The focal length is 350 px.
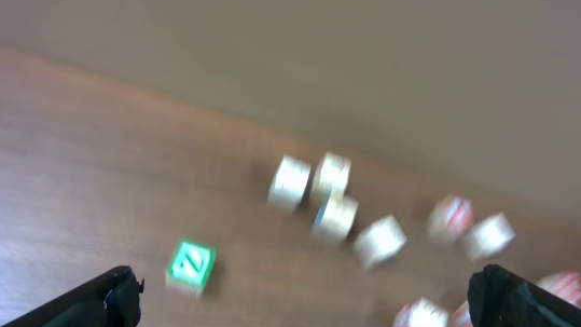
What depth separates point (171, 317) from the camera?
0.938 feet

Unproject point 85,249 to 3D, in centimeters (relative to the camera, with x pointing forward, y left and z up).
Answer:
(29.4, 16.7, -7.1)

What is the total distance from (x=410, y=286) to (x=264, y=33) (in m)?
0.291

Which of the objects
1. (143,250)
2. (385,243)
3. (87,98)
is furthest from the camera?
(87,98)

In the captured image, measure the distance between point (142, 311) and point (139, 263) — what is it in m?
0.038

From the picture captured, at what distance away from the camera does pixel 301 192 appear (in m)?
0.350

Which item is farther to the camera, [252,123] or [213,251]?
[252,123]

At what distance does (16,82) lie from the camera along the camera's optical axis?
35.5 centimetres

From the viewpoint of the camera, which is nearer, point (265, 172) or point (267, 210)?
point (267, 210)

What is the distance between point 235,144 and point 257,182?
52 mm

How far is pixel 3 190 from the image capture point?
0.984 ft

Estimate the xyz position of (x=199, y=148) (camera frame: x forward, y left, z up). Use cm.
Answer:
(37.6, 9.5, 1.6)

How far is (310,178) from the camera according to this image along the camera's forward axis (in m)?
0.398

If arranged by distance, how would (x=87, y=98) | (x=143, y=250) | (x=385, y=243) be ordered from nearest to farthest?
1. (x=143, y=250)
2. (x=385, y=243)
3. (x=87, y=98)

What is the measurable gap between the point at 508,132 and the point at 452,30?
0.152 metres

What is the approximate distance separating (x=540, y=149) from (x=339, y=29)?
27.1 cm

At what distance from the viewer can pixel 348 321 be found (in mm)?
326

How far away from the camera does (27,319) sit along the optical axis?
6.7 cm

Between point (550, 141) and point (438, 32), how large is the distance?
200 mm

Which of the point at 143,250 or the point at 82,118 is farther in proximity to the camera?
the point at 82,118

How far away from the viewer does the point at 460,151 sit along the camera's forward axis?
0.396m

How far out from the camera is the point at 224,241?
33.2 cm

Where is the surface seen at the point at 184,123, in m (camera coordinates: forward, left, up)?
(0.387, 0.114, 0.043)
